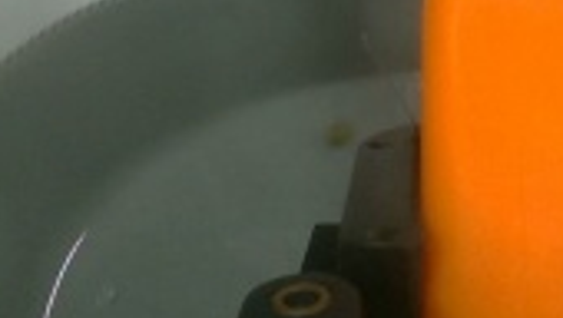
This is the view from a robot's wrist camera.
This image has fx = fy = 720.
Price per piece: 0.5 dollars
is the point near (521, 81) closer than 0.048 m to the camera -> No.
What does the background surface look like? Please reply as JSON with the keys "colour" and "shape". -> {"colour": "grey", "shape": "curved"}
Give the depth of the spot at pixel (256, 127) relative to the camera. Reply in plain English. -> I'd estimate 0.187 m.
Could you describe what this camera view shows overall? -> A bright orange shape fills the right side of the view, next to dark mechanical-looking parts at the lower middle. Behind them is a dim, greyish curved surface with a small, blurry yellowish-brown spot on it.
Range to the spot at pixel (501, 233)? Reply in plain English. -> Maybe 0.078 m.
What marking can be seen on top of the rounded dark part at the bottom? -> A tan or brassy ring
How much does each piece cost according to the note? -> Each piece costs 0.5 dollars.
